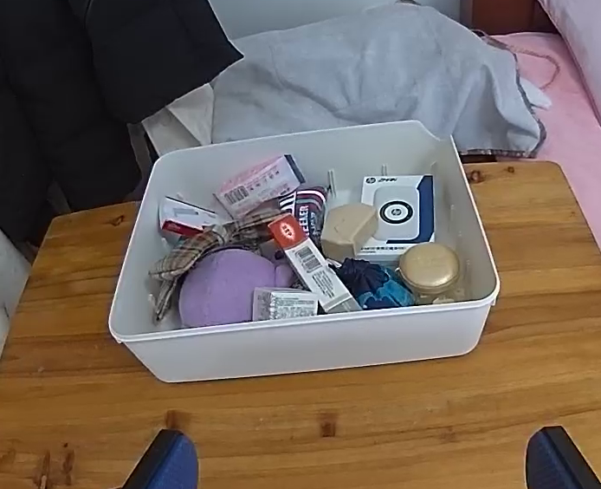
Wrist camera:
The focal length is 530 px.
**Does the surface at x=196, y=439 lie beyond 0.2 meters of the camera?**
Yes

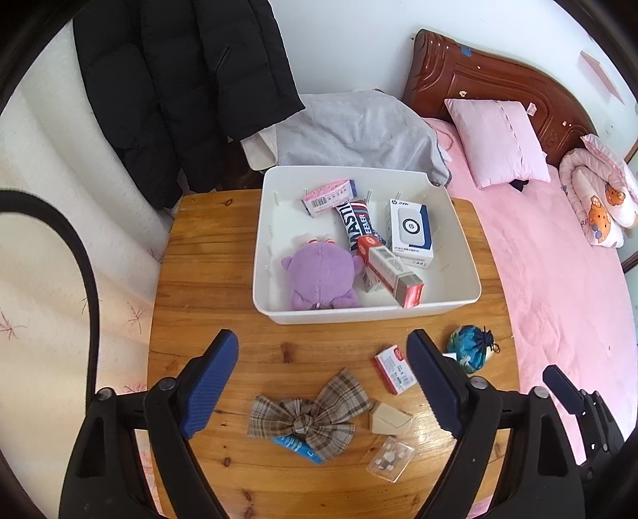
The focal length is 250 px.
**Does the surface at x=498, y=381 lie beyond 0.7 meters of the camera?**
No

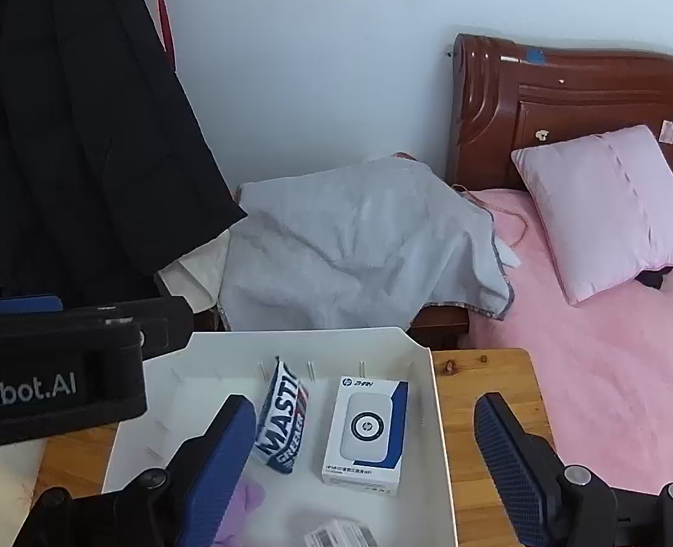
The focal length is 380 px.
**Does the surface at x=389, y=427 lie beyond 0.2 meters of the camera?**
Yes

